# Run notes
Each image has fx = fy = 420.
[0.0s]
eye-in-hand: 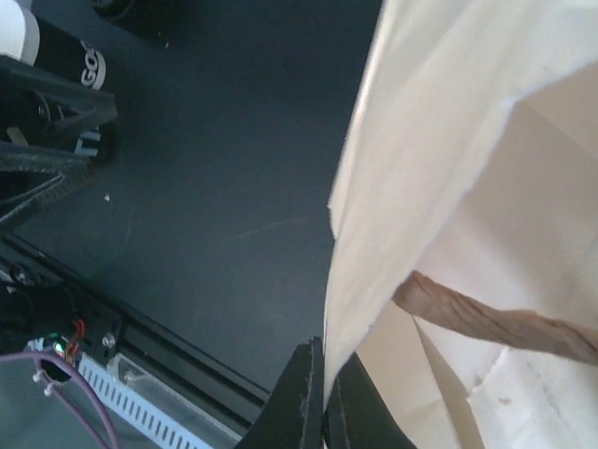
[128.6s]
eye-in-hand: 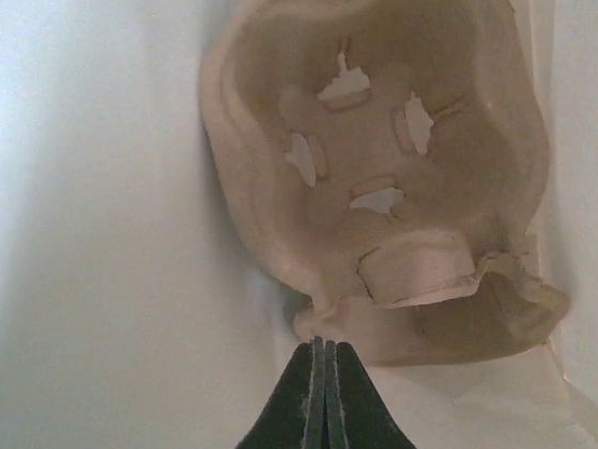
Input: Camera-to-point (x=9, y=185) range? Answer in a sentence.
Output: I'd estimate 13.8 centimetres.
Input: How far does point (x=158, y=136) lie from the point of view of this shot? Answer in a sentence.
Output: Its depth is about 16.4 centimetres.
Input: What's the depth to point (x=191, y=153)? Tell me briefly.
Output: 16.5 centimetres from the camera.
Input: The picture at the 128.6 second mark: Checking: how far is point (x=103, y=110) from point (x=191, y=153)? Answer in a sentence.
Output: It comes to 3.4 centimetres.
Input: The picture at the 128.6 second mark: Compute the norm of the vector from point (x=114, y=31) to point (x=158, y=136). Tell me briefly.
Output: About 3.9 centimetres.
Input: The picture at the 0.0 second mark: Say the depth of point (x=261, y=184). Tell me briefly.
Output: Approximately 43.9 centimetres.
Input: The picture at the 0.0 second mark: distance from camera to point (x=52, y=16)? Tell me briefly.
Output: Around 59.1 centimetres.
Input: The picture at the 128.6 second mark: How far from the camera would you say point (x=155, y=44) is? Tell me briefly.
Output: Roughly 16.0 centimetres from the viewpoint.
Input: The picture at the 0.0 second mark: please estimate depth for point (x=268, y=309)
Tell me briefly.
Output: Estimated at 43.5 centimetres.
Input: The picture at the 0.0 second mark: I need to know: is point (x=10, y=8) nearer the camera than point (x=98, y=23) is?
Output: yes
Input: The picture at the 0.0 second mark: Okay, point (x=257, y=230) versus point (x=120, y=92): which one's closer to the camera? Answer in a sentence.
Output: That's point (x=257, y=230).
